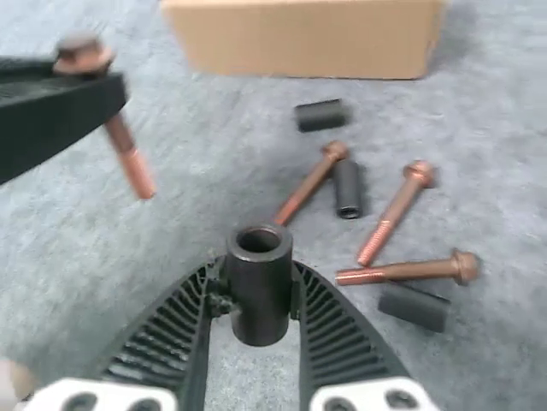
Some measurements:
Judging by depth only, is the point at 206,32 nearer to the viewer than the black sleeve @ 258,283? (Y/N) N
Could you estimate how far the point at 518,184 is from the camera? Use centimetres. I'd say 23.2 centimetres.
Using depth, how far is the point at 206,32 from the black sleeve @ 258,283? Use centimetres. About 22.2 centimetres.
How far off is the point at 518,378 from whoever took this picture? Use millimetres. Somewhere near 188 millimetres.
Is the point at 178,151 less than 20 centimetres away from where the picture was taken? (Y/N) N
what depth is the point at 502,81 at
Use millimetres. Looks like 268 millimetres.
